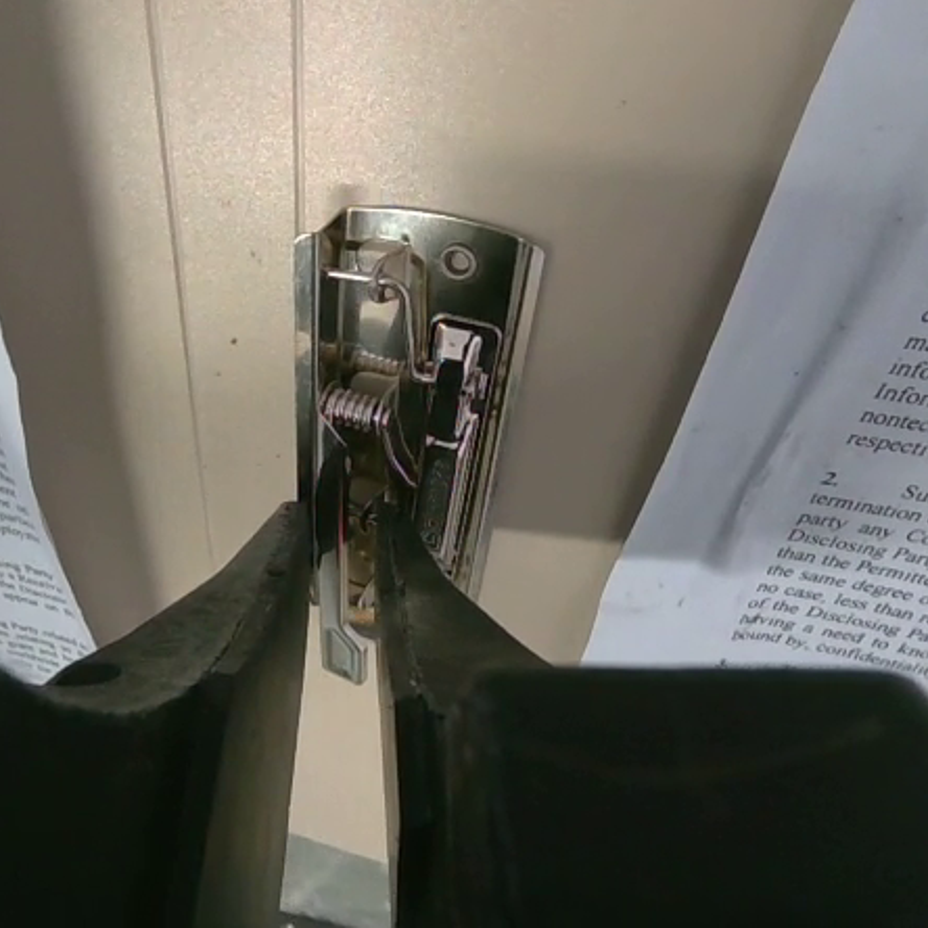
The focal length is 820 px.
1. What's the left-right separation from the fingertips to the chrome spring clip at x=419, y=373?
0.013 metres to the right
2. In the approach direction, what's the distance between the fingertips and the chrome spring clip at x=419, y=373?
0.007 metres
